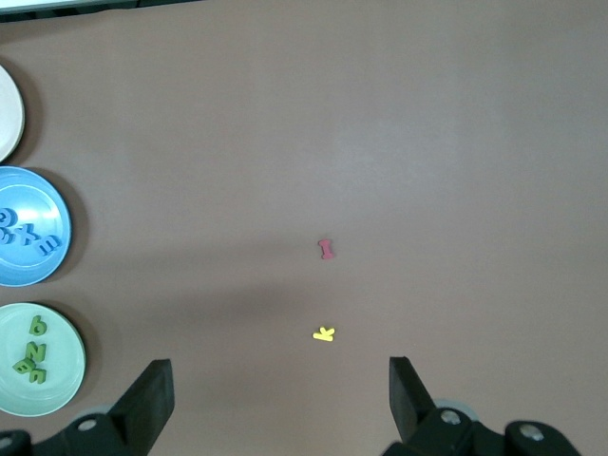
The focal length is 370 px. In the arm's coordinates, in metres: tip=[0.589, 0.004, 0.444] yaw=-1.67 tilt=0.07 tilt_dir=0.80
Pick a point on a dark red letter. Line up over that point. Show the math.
Dark red letter: at (328, 250)
Going straight down, the gripper lands at: (312, 245)
Offset right in the picture ≈ 0.026 m
Offset up in the picture ≈ -0.007 m
Picture right, in the arm's axes = (cos(yaw), sin(yaw)) = (cos(-1.67), sin(-1.67)) = (-0.099, -0.995)
Picture up, in the arm's axes = (-sin(yaw), cos(yaw)) = (0.995, -0.099)
Move = offset right × picture right + offset up × picture up = 0.026 × (-0.099, -0.995) + (-0.007) × (0.995, -0.099) = (-0.010, -0.025) m
Target = tip + move = (0.589, 0.004) + (-0.010, -0.025) = (0.579, -0.021) m
Length of the move = √((-0.010)² + (-0.025)²) = 0.027 m
Lined up before the move (within 0.02 m)? 0.027 ≥ 0.02, so no
